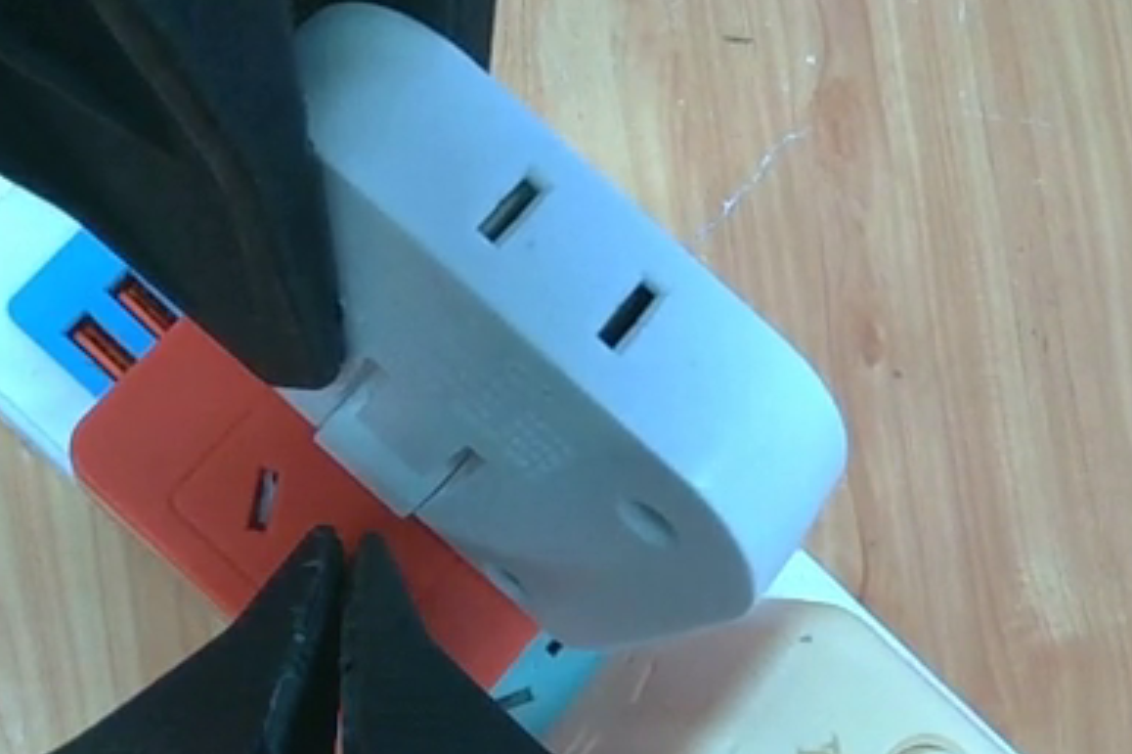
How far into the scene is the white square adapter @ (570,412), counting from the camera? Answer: 10.2 cm or so.
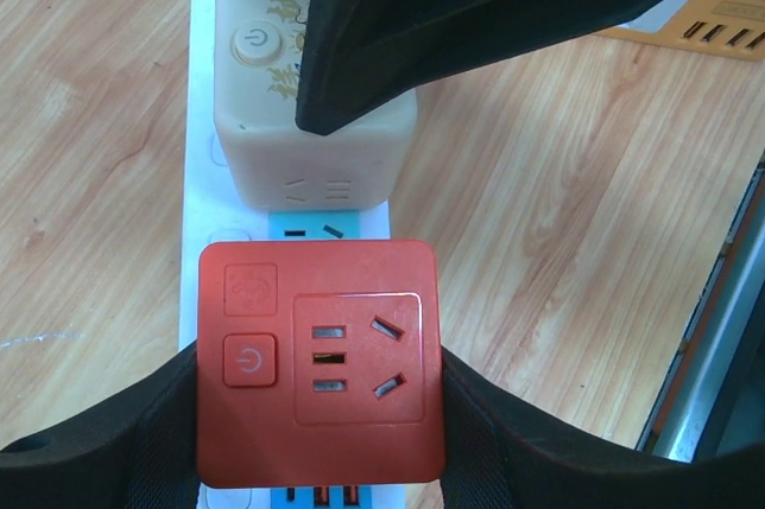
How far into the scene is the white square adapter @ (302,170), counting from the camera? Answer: 15.1 cm or so.
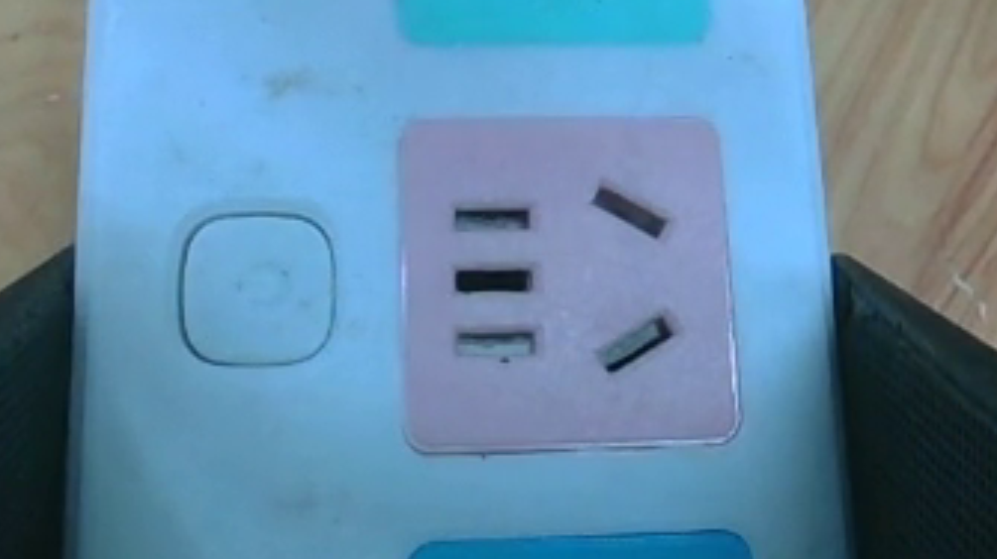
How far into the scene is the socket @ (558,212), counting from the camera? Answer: 13.2 cm or so.
